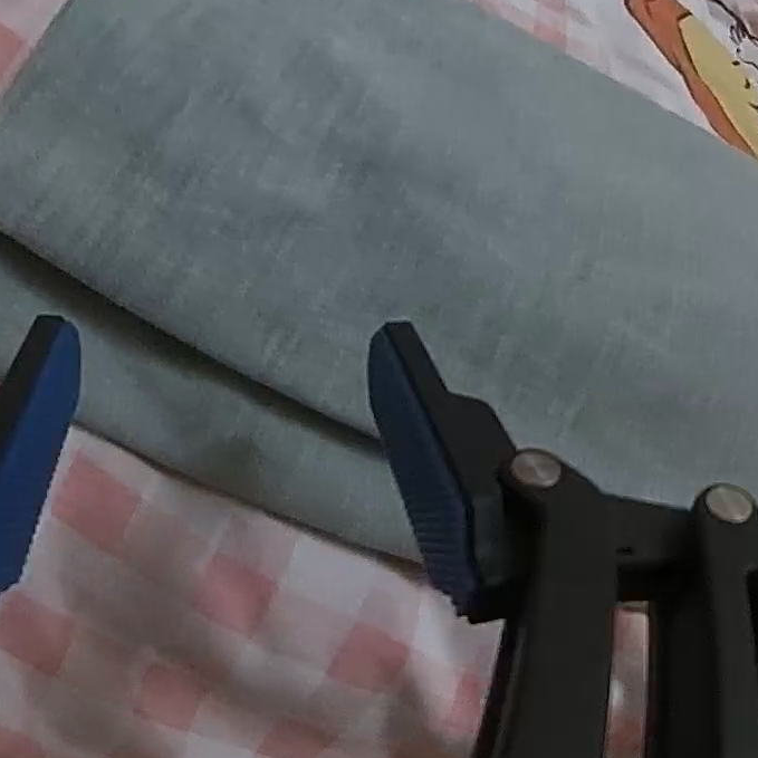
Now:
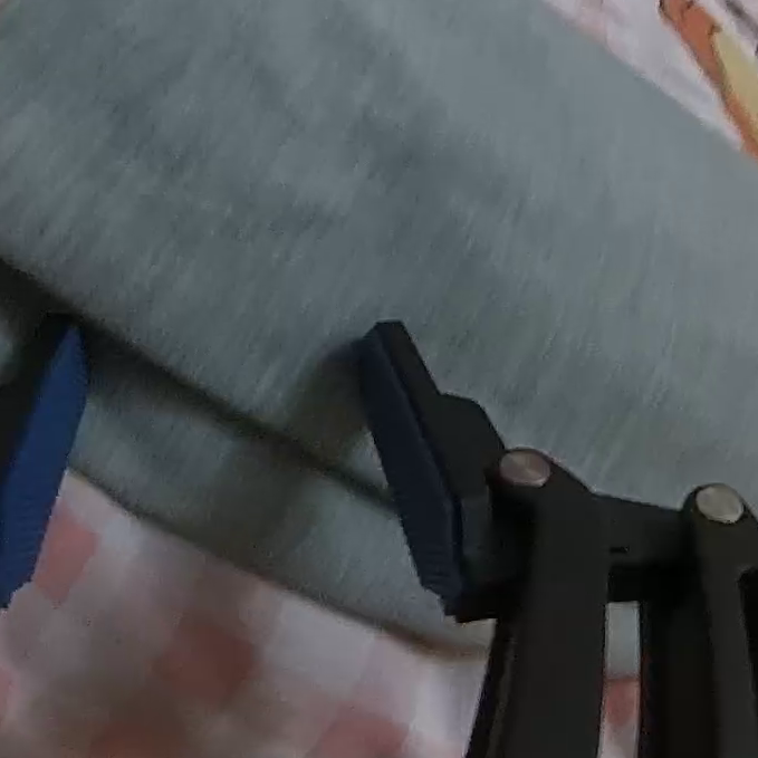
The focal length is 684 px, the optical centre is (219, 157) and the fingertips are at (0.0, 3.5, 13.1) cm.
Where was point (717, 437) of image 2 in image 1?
[684, 384]
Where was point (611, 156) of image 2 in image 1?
[562, 150]
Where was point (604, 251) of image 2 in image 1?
[556, 230]
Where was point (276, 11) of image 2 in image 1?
[254, 54]
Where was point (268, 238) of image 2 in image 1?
[260, 234]
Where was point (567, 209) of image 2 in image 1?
[517, 198]
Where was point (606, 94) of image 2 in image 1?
[560, 96]
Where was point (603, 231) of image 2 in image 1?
[554, 214]
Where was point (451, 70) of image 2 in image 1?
[408, 89]
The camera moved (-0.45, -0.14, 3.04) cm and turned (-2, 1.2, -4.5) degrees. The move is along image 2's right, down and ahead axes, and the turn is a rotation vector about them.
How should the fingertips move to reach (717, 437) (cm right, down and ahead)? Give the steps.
In image 1: (684, 384)
Lens distortion: too large to triangulate
Estimated depth ≈ 13.8 cm
Right of the camera ≈ 13.6 cm
Down from the camera ≈ 7.6 cm
From the fingertips = (right, down, depth) - fingertips = (13.6, 7.6, 13.8) - (0.0, 3.5, 13.1) = (13.6, 4.1, 0.7) cm
Would closing now pinch that exact spot? no
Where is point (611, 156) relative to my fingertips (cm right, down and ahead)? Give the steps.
In image 1: (562, 150)
Lens distortion: too large to triangulate
Estimated depth ≈ 16.1 cm
Right of the camera ≈ 10.4 cm
Down from the camera ≈ 0.0 cm
From the fingertips = (right, down, depth) - fingertips = (10.4, 0.0, 16.1) - (0.0, 3.5, 13.1) = (10.4, -3.5, 3.0) cm
Would closing now pinch that exact spot? no
